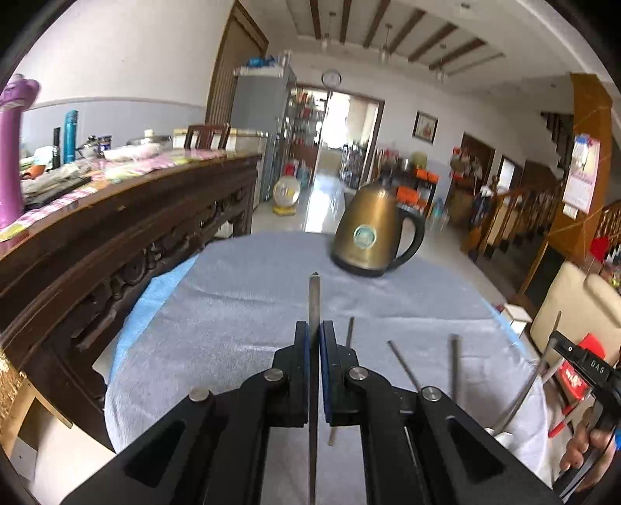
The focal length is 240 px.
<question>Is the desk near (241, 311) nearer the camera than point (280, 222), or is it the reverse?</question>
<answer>The desk near (241, 311)</answer>
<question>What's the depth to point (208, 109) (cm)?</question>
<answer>Approx. 192.5 centimetres</answer>
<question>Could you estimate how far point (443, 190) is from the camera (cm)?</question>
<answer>Approx. 423.8 centimetres</answer>
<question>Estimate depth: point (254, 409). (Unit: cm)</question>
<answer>Approx. 6.3 centimetres</answer>
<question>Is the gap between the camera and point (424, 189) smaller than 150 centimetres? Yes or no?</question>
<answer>No</answer>
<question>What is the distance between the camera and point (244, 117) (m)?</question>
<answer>Approx. 2.438 metres</answer>
